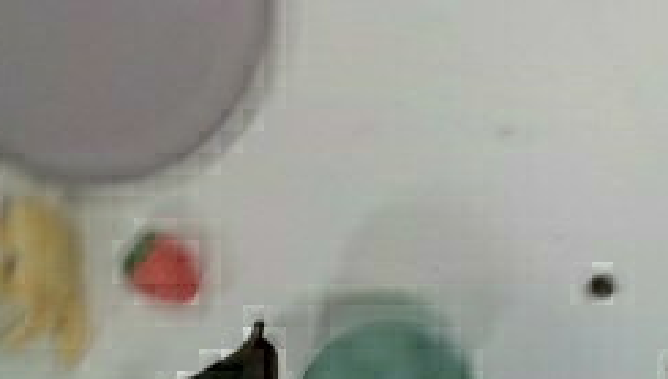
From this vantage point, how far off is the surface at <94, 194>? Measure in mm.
Around 571 millimetres.
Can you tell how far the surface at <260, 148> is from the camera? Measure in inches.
Depth: 23.0 inches.
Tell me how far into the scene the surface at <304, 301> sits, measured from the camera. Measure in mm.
I'd estimate 571 millimetres.
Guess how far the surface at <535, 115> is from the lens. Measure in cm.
That's 59.9 centimetres.
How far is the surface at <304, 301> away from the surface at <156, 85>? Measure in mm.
Straight line: 175 millimetres.
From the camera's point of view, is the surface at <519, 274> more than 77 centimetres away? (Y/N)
N.
